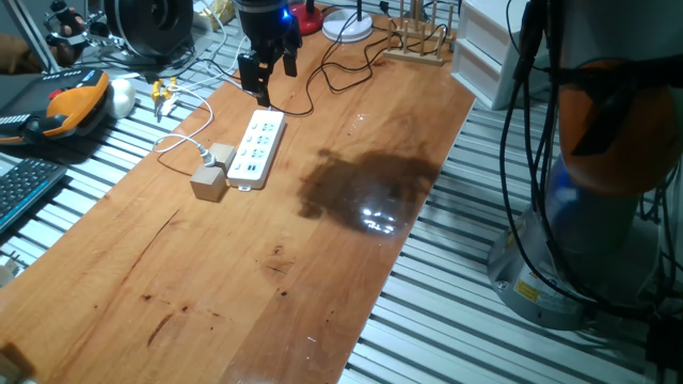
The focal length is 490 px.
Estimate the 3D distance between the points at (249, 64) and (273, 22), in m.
0.070
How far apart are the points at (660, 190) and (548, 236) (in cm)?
19.1
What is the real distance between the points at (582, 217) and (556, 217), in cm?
3.1
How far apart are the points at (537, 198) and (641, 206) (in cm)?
18.7
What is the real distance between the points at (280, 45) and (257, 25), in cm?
7.4
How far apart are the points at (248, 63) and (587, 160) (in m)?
0.478
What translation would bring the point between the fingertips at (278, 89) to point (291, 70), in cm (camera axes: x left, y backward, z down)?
-2.2, -1.6, -3.5
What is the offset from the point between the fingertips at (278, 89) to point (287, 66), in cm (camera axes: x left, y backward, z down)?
-1.5, -1.4, -4.2
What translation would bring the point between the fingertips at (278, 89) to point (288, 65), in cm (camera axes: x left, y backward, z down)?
-1.7, -1.1, -4.3
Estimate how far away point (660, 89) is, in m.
0.456
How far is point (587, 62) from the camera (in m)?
0.479
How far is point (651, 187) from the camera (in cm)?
49.4
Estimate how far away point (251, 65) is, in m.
0.728
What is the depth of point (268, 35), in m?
0.725
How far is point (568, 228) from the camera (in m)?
0.659
